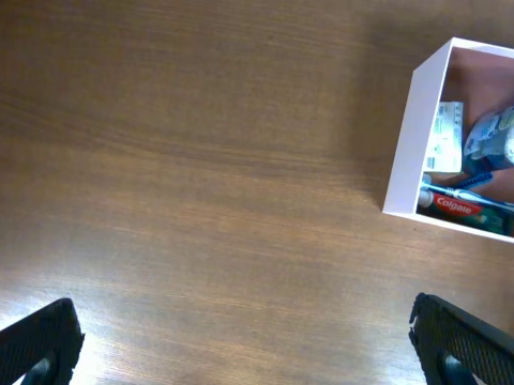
sideways move to the toothpaste tube (cm; positive means right) ... 24.9
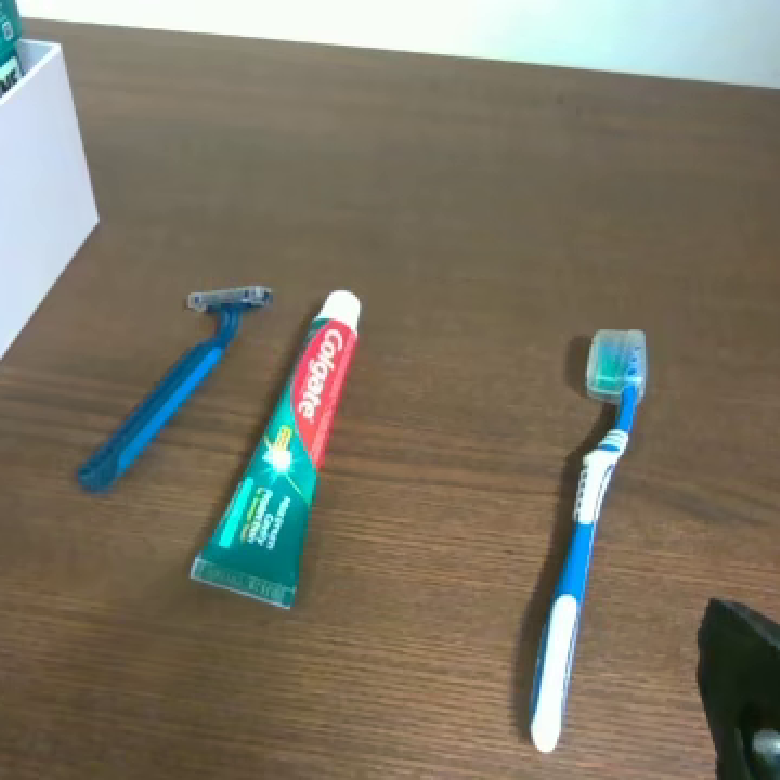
sideways move to the blue razor at (226, 302) (cm; count right as positive) ... -5.0
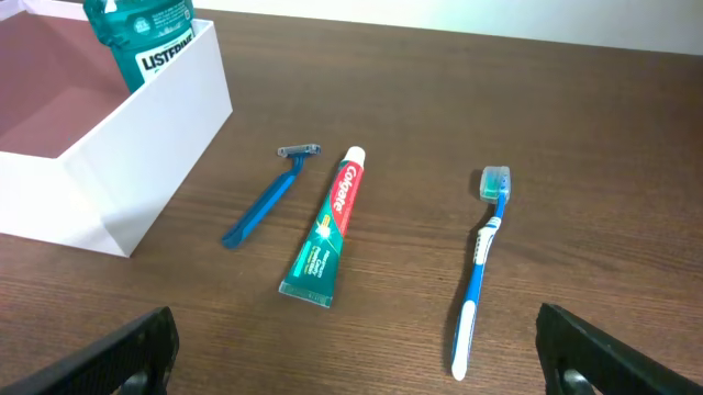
sideways move to the blue toothbrush at (497, 175) (cm; positive means right) ... 12.8
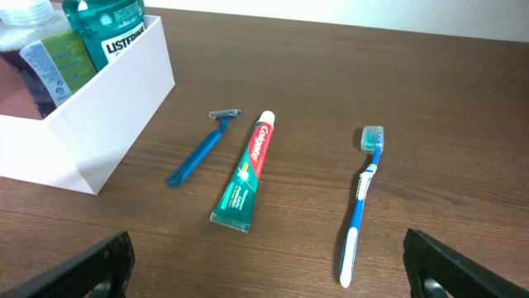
sideways move to the blue toothbrush at (372, 143) (cm; count right as positive) ... 12.3
